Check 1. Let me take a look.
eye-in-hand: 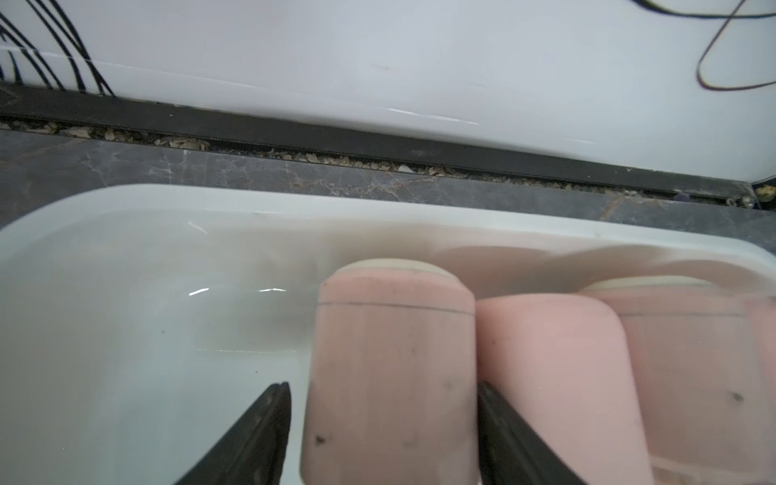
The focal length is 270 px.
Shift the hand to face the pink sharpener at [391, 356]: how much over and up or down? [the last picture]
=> 3 mm right / 30 mm up.
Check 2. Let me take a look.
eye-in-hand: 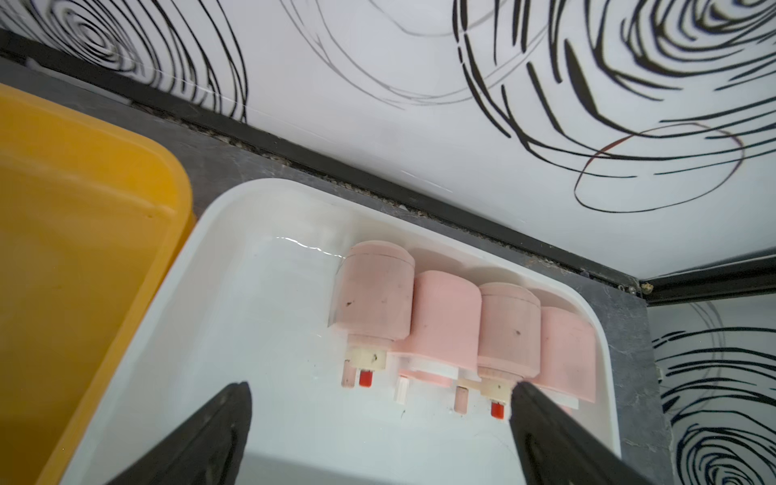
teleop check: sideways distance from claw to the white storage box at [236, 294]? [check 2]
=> 122 mm left.
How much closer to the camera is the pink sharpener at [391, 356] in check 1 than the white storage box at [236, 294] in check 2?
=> 154 mm.
